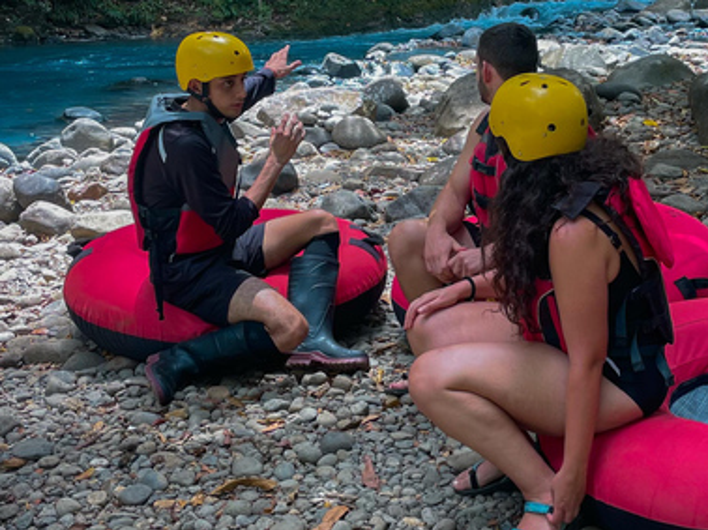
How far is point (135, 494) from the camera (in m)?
3.076
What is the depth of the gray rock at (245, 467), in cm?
323.6
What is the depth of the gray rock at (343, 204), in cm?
614.1
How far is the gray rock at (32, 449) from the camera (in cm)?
342.1
